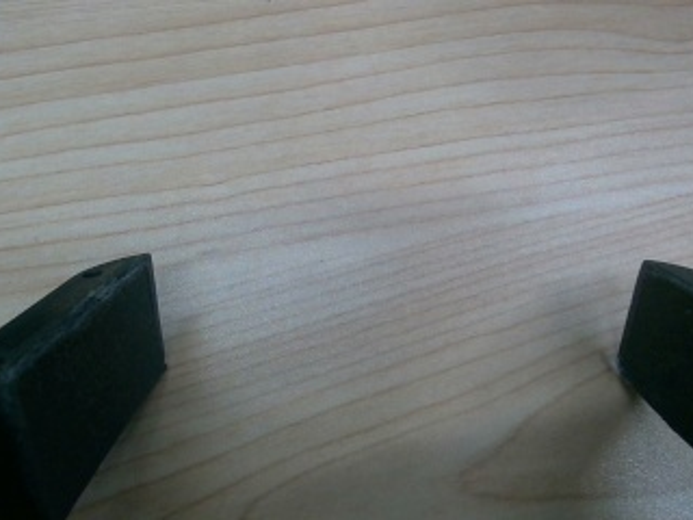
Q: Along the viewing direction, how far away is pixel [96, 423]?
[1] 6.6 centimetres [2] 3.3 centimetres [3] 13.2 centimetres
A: 1
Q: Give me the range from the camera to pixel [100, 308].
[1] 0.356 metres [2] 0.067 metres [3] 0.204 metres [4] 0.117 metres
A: 2
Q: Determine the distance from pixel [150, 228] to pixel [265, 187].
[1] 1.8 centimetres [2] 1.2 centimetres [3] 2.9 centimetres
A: 3
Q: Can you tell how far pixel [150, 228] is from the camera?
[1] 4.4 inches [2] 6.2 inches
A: 1
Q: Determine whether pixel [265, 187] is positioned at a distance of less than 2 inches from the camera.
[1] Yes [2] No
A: 2
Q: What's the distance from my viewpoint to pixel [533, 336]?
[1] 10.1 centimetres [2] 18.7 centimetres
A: 1
